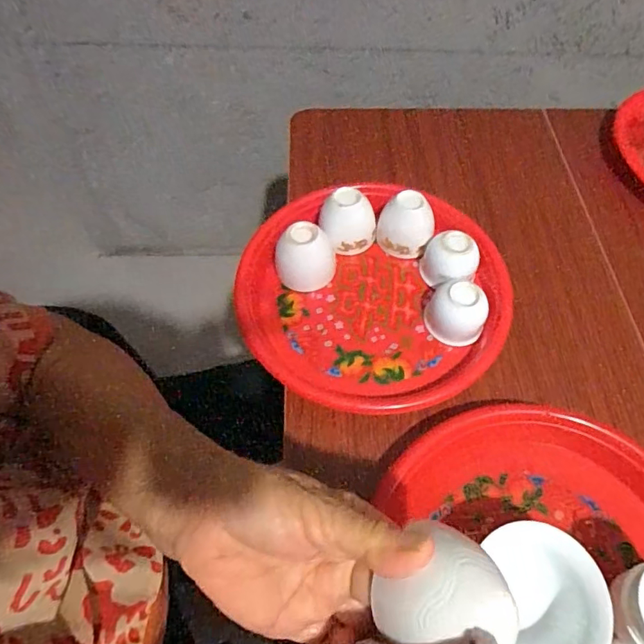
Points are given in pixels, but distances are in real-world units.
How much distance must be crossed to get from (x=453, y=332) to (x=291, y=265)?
0.155m

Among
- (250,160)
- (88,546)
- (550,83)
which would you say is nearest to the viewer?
(88,546)

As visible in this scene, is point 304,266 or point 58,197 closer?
point 304,266

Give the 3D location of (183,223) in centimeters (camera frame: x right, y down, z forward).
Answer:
(-29.4, -22.0, 111.2)

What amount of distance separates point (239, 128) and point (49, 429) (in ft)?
2.333

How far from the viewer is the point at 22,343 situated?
31.9 cm

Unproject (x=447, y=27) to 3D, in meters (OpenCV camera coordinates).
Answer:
(0.195, -0.451, 0.717)

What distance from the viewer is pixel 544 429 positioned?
37.3 centimetres

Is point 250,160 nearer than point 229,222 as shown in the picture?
Yes

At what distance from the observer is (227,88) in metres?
0.823

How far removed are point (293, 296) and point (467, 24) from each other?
55.2cm

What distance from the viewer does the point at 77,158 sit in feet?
3.242

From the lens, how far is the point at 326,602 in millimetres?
253

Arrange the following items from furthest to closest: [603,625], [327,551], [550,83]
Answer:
[550,83] → [603,625] → [327,551]

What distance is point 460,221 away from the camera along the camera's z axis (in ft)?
1.565

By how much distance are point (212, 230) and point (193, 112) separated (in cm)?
30.0

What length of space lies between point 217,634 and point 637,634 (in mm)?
316

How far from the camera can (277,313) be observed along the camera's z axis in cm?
46.2

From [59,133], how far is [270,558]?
37.11 inches

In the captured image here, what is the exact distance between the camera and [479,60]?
76.5 centimetres

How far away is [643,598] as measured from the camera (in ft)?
0.934

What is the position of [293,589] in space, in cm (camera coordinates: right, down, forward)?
(-1.2, 12.8, 24.9)

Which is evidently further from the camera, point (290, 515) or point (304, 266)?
point (304, 266)
